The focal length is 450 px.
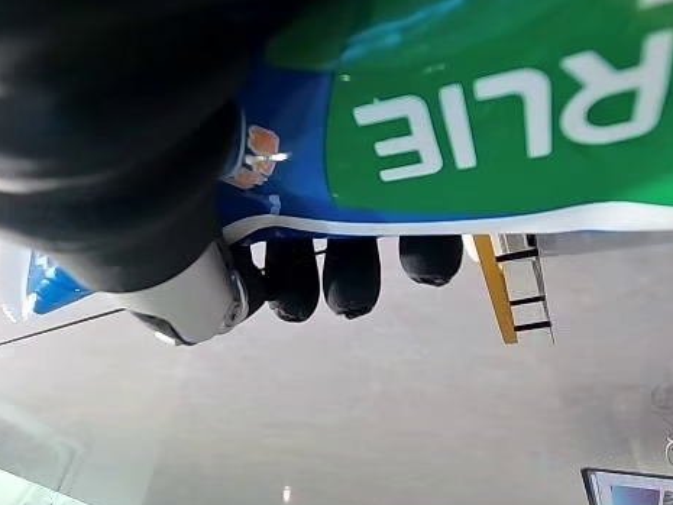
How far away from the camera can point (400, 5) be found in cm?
7.9

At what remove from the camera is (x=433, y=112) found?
88 mm

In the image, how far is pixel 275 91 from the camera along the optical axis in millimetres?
82

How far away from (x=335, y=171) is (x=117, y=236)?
43 millimetres

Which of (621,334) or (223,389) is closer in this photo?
(621,334)

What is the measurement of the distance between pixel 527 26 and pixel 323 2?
3.2 cm

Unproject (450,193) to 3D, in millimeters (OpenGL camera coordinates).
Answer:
(23, 12, -92)

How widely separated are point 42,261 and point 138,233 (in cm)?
4.8

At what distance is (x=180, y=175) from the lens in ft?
0.226

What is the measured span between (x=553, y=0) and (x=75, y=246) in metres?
0.076

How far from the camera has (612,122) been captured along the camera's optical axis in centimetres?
7.7

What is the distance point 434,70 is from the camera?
8.5cm

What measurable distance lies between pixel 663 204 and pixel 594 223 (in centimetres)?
1.1

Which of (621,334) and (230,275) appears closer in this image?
(230,275)

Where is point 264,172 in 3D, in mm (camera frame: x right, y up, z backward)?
(-15, 16, -93)

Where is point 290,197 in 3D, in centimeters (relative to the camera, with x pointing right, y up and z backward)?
(-1.0, 1.2, -9.7)

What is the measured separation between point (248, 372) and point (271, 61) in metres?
0.857

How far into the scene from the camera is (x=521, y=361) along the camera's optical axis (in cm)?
80.1

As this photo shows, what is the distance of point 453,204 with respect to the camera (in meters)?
0.094

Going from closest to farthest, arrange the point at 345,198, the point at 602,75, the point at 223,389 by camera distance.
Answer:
1. the point at 602,75
2. the point at 345,198
3. the point at 223,389

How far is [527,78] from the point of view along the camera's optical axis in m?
0.082

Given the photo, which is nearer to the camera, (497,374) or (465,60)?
(465,60)

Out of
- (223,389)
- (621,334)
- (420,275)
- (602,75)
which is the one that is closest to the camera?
(602,75)
